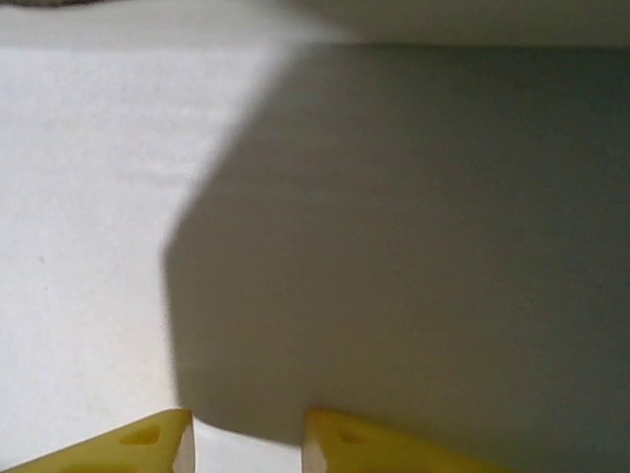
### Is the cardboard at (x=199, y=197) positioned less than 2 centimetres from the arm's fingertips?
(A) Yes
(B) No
(B)

